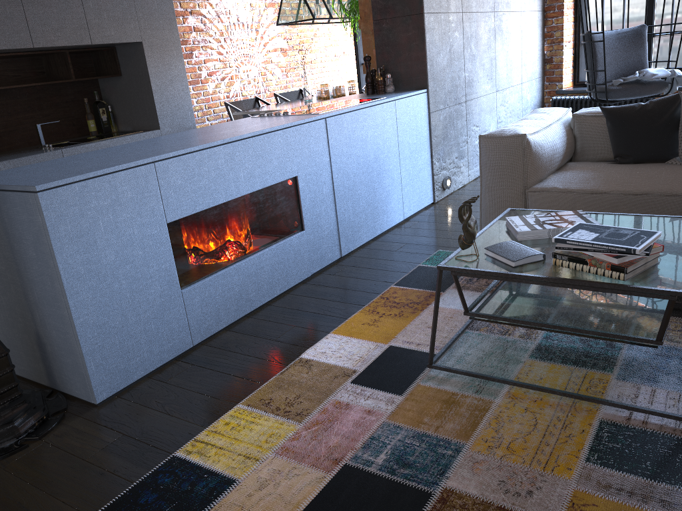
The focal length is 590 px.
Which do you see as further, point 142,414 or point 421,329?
point 421,329

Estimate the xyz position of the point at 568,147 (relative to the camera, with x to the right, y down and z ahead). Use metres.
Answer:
(1.34, -0.66, 3.47)

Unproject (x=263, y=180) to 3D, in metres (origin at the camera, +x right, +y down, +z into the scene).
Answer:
(-0.37, -0.38, 2.84)

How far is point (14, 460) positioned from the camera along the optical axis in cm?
194

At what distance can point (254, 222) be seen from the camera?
2841 millimetres

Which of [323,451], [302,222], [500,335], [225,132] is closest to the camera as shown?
[323,451]

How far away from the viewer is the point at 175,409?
212cm

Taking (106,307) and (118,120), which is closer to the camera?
(106,307)

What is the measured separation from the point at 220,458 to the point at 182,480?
0.13m

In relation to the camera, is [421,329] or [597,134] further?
[597,134]

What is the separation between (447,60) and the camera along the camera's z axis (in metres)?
4.42

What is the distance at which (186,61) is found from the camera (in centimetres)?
617

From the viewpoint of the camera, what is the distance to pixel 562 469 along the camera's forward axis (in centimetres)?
161

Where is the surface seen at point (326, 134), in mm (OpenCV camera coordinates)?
(-79, -685, 3244)

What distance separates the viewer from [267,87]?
725 cm

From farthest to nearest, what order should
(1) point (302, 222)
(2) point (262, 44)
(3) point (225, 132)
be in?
(2) point (262, 44), (1) point (302, 222), (3) point (225, 132)

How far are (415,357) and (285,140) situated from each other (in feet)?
4.31

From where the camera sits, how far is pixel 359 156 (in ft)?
11.6

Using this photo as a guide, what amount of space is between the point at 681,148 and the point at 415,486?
2.47 metres

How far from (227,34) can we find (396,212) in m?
3.80

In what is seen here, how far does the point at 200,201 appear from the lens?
2520 mm

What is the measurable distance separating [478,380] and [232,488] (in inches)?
35.9

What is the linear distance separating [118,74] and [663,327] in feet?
15.7
